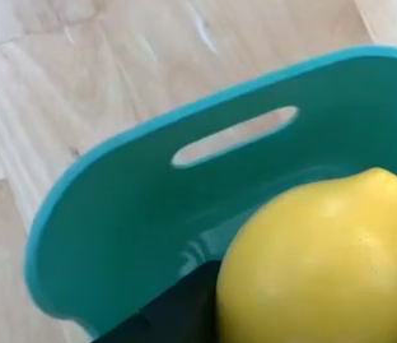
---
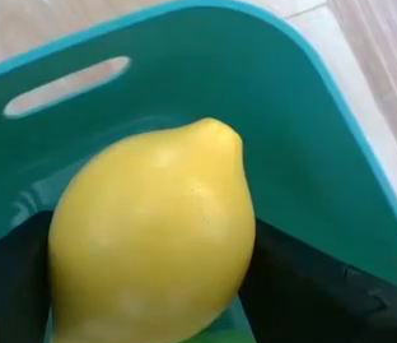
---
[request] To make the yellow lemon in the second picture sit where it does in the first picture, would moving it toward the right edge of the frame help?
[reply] yes
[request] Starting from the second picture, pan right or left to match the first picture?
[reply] left
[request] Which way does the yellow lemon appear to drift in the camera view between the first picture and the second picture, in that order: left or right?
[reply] left
